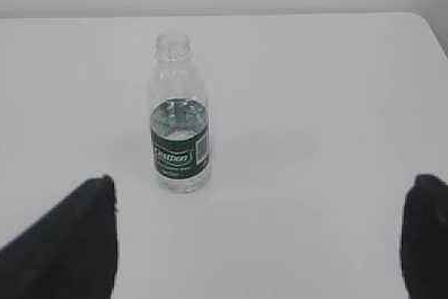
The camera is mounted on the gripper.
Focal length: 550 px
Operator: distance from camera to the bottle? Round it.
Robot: approx. 20 inches
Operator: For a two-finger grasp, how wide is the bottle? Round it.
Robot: approx. 2 inches
